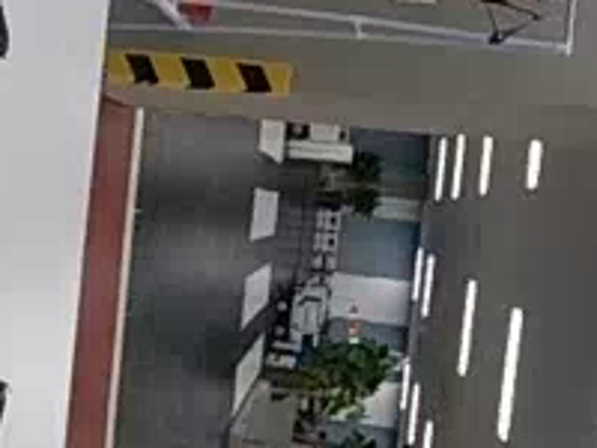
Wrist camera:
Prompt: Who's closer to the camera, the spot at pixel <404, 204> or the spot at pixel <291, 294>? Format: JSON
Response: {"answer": "spot at pixel <291, 294>"}

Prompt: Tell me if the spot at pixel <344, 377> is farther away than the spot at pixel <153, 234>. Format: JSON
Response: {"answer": true}

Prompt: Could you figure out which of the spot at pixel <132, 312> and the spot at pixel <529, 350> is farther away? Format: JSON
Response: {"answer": "spot at pixel <529, 350>"}

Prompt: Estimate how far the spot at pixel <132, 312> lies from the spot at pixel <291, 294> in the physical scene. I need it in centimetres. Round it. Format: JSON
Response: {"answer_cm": 756}

